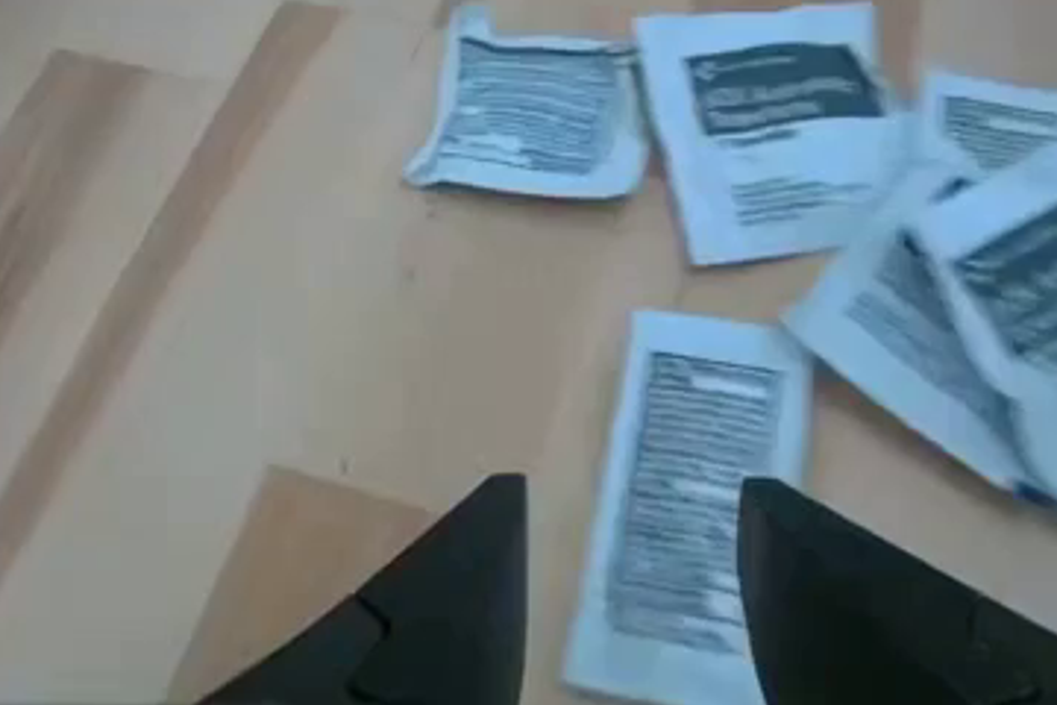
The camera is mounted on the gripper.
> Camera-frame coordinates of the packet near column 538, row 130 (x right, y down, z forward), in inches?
(-0.1, -1.7, 7.3)
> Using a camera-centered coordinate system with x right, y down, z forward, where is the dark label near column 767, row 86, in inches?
(1.7, -2.0, 7.3)
